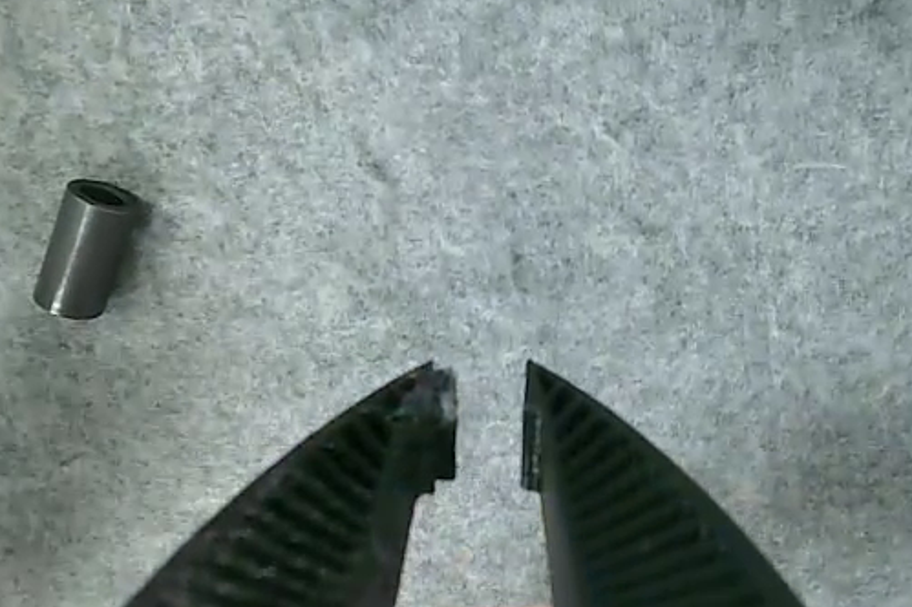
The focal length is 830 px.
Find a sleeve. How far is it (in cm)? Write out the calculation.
Pixel: (88, 247)
Edge pixels: (67, 319), (110, 183)
Span in the image = sqrt((110 - 67)^2 + (319 - 183)^2) = 143 px
Actual span ≈ 3.8 cm
Depth = focal length * actual span / span in the image = 830 * 3.8 / 143 = 22.1 cm
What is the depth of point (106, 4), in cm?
21.0
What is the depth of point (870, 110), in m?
0.205
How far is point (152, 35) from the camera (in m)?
0.212
